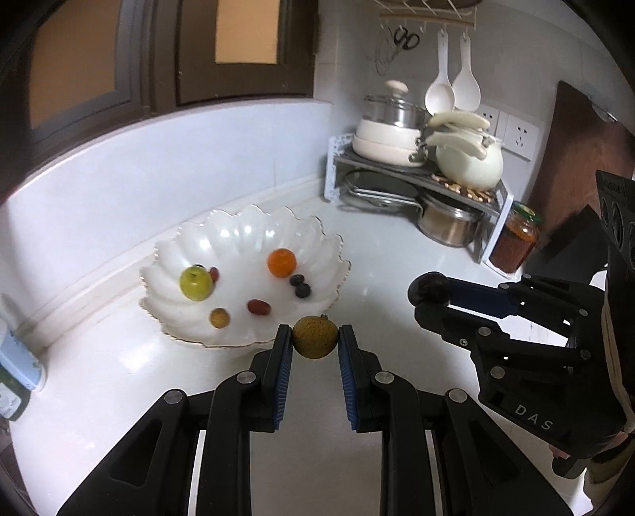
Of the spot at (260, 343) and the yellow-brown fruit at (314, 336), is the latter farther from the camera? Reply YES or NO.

NO.

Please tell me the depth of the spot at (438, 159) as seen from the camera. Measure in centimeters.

Roughly 43.6 centimeters.

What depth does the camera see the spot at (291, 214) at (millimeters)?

Close to 408 millimeters.

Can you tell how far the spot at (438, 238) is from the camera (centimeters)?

Close to 48.4 centimeters.

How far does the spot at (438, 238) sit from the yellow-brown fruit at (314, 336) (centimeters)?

roughly 47.0 centimeters

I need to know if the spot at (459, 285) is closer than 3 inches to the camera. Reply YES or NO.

NO.

